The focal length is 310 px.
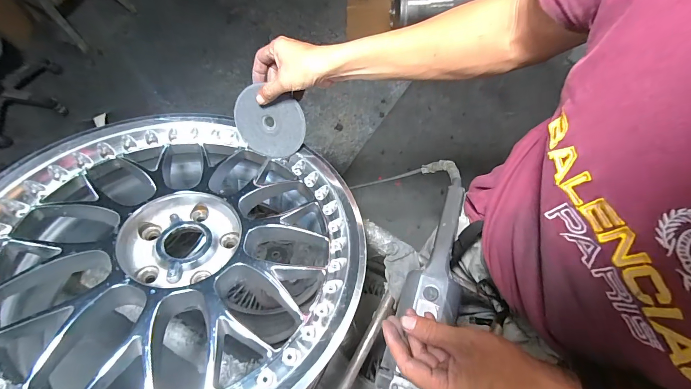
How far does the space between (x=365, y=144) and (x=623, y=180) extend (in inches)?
47.21

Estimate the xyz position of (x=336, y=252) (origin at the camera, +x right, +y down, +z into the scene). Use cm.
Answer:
(-1.3, 8.1, 43.9)

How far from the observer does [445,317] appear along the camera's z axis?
46.0 cm

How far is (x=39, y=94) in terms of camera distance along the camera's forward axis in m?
1.360

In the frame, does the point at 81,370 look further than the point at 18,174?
No

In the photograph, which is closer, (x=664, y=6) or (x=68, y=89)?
(x=664, y=6)

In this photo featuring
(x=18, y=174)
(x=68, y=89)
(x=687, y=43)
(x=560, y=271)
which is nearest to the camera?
(x=687, y=43)

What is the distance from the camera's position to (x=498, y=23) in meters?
0.344

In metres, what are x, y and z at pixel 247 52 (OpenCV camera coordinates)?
(-0.536, -0.770, 1.697)

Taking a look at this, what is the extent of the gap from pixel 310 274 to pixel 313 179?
6.48 inches

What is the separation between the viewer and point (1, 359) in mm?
300

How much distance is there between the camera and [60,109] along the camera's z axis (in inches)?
53.61

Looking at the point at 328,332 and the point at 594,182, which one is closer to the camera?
the point at 594,182

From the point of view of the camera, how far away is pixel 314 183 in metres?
0.514

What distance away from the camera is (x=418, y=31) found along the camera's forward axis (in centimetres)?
38.9

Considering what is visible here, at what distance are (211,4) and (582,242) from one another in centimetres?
179.0

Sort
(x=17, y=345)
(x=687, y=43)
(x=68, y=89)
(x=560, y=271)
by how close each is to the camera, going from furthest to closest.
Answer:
(x=68, y=89) → (x=17, y=345) → (x=560, y=271) → (x=687, y=43)

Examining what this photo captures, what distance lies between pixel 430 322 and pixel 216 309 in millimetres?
233

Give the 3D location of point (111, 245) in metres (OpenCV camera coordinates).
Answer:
(-0.281, 0.061, 0.374)

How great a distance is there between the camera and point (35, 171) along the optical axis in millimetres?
406

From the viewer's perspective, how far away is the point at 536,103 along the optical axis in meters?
1.339

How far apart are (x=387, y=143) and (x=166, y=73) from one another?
111.3 centimetres

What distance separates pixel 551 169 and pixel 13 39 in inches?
85.90
